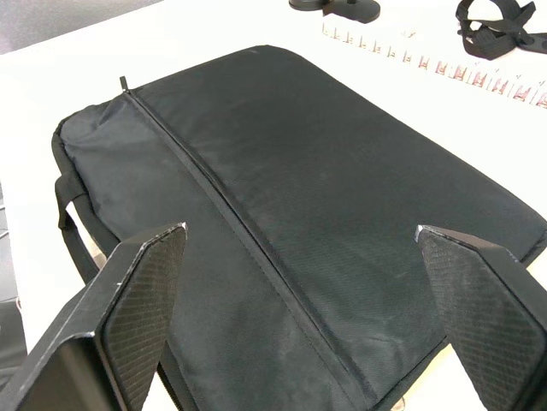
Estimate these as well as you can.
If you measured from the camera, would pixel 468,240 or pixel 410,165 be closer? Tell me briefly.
Out of pixel 468,240 and pixel 410,165, closest to the camera is pixel 468,240.
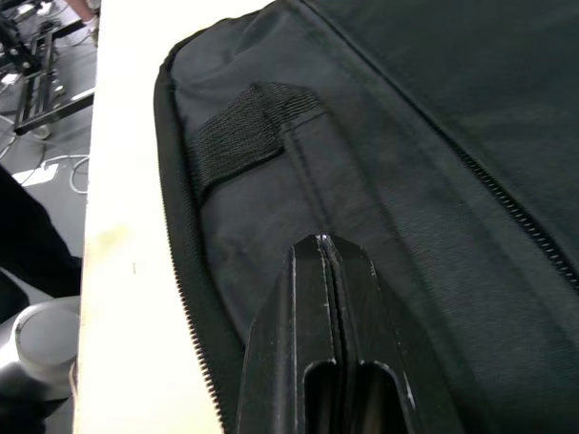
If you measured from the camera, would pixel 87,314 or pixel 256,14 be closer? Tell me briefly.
Out of pixel 87,314 and pixel 256,14, closest to the camera is pixel 87,314.
